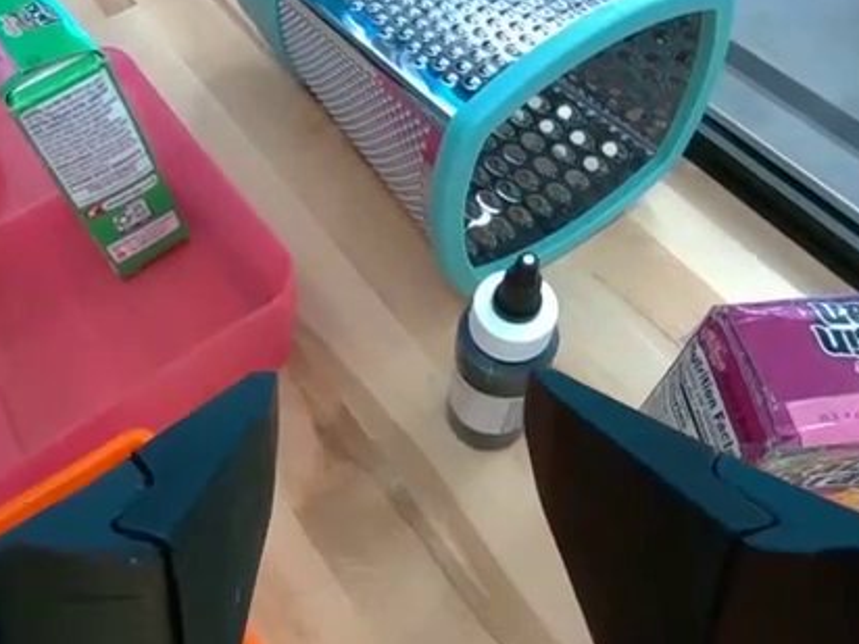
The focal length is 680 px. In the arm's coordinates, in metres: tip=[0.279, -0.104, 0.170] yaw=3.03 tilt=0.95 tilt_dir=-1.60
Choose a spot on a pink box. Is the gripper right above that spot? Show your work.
Pink box: pixel (857, 388)
Where the gripper would land: (434, 595)
Error right in the picture ≈ 0.107 m
Error up in the picture ≈ 0.025 m
Picture right, in the arm's axes = (cos(yaw), sin(yaw)) = (cos(3.03), sin(3.03)) = (-0.994, 0.111)
Picture up, in the arm's axes = (-sin(yaw), cos(yaw)) = (-0.111, -0.994)
Move = error right × picture right + error up × picture up = 0.107 × (-0.994, 0.111) + 0.025 × (-0.111, -0.994) = (-0.109, -0.013) m
New position = tip + move = (0.279, -0.104) + (-0.109, -0.013) = (0.170, -0.117) m
Length of the move = √((-0.109)² + (-0.013)²) = 0.110 m
Lined up (within 0.02 m)? 0.110 ≥ 0.02, so no
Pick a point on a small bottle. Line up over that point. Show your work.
Small bottle: pixel (499, 357)
Where the gripper would land: (434, 595)
Error right in the picture ≈ 0.027 m
Error up in the picture ≈ 0.058 m
Picture right, in the arm's axes = (cos(yaw), sin(yaw)) = (cos(3.03), sin(3.03)) = (-0.994, 0.111)
Picture up, in the arm's axes = (-sin(yaw), cos(yaw)) = (-0.111, -0.994)
Move = error right × picture right + error up × picture up = 0.027 × (-0.994, 0.111) + 0.058 × (-0.111, -0.994) = (-0.033, -0.055) m
New position = tip + move = (0.279, -0.104) + (-0.033, -0.055) = (0.246, -0.159) m
Length of the move = √((-0.033)² + (-0.055)²) = 0.064 m
Lined up already (within 0.02 m)? 0.064 ≥ 0.02, so no
